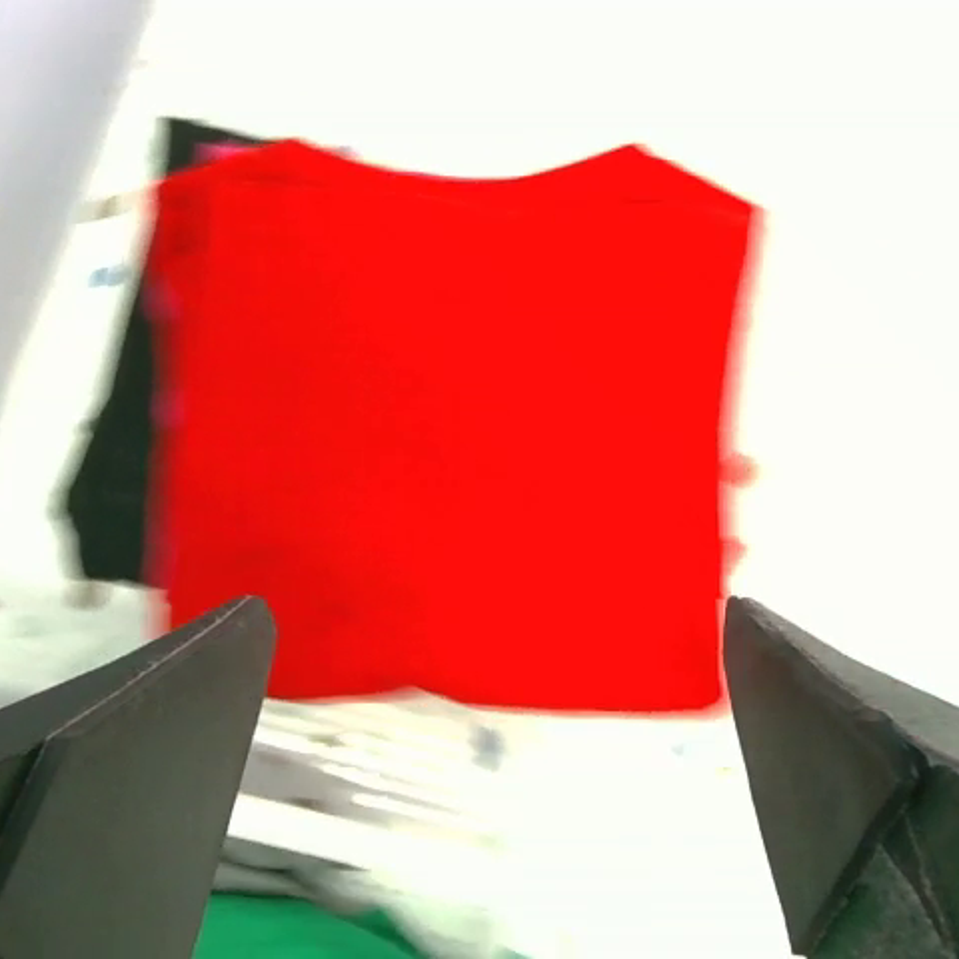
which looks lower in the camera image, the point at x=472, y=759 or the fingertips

The point at x=472, y=759

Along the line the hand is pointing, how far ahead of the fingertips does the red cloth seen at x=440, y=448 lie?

146 millimetres

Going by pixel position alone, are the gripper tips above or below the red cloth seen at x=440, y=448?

Below

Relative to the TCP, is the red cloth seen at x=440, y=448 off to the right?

No

